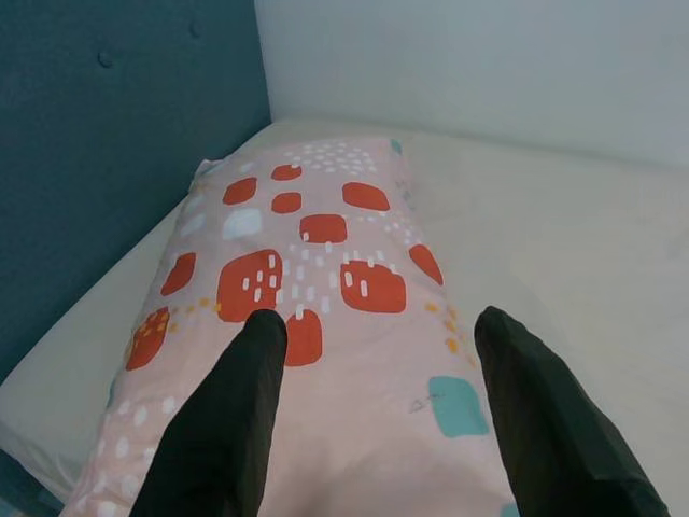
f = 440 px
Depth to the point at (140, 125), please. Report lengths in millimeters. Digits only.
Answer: 679
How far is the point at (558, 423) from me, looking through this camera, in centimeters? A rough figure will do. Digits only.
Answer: 7
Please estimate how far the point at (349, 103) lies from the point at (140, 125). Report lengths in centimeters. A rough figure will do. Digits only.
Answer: 44
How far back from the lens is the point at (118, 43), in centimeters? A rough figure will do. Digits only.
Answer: 62
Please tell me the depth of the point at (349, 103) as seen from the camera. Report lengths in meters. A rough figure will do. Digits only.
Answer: 0.95
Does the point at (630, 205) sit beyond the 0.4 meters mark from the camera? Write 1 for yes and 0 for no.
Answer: 1
